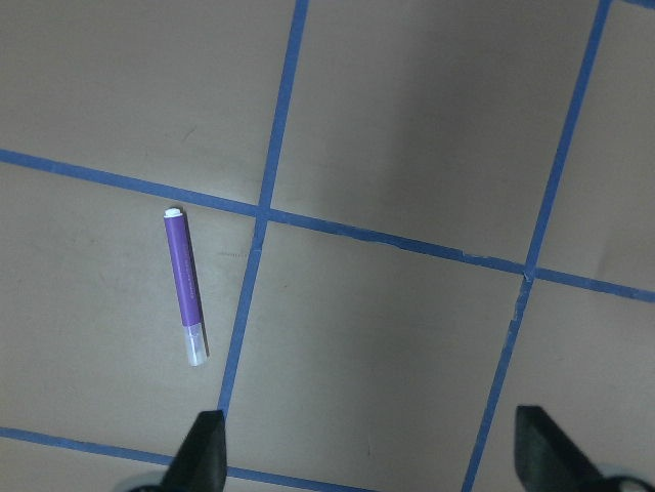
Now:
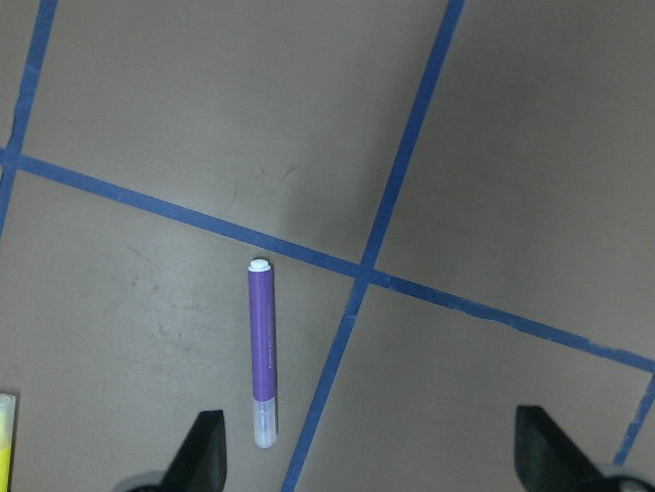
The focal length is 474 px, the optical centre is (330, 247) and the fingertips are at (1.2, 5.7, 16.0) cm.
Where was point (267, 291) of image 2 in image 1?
[181, 233]
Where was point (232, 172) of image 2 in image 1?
[142, 139]
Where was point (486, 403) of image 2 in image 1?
[383, 313]
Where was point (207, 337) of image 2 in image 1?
[139, 278]
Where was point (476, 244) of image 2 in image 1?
[353, 179]
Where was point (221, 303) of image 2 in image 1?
[147, 249]
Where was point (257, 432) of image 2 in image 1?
[189, 353]
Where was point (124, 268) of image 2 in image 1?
[64, 227]
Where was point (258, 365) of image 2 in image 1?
[182, 297]
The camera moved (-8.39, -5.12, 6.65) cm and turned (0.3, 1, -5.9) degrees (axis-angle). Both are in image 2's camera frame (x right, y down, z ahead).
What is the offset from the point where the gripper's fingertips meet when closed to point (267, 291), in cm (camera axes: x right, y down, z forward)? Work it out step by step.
Match in image 1: (181, 233)
Lens distortion: small
Without the rotation = (181, 233) rotated by (-0.3, -1, 5.9) degrees = (174, 220)
Shift in x = 174 − 267 = -93 px
Pixels from centre = 174 − 330 = -156 px
Depth = (focal length × move right − pixels from centre × move ahead) / shift = (474 × (-8.39) − (-156) × 6.65) / (-93) = (-3976.86 − (-1037.4)) / (-93) = -2939.46 / (-93) = 31.6 cm
Right of the camera = (x − centre x) × depth / focal length = (267 − 330) × 31.6 / 474 = -4.2 cm
Down from the camera = (y − centre y) × depth / focal length = (291 − 247) × 31.6 / 474 = 2.9 cm
Offset = (right, down, depth) − fingertips = (-4.2, 2.9, 31.6) − (1.2, 5.7, 16.0) = (-5.4, -2.8, 15.6) cm
Between the fingers? no
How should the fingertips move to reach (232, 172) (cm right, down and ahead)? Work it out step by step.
Match in image 1: (142, 139)
Lens distortion: small
Without the rotation = (142, 139) rotated by (-0.3, -1, 5.9) degrees = (145, 122)
Shift in x = 145 − 232 = -87 px
Pixels from centre = 145 − 330 = -185 px
Depth = (focal length × move right − pixels from centre × move ahead) / shift = (474 × (-8.39) − (-185) × 6.65) / (-87) = (-3976.86 − (-1230.25)) / (-87) = -2746.61 / (-87) = 31.6 cm
Right of the camera = (x − centre x) × depth / focal length = (232 − 330) × 31.6 / 474 = -6.5 cm
Down from the camera = (y − centre y) × depth / focal length = (172 − 247) × 31.6 / 474 = -5.0 cm
Offset = (right, down, depth) − fingertips = (-6.5, -5.0, 31.6) − (1.2, 5.7, 16.0) = (-7.7, -10.7, 15.6) cm
Between the fingers? no
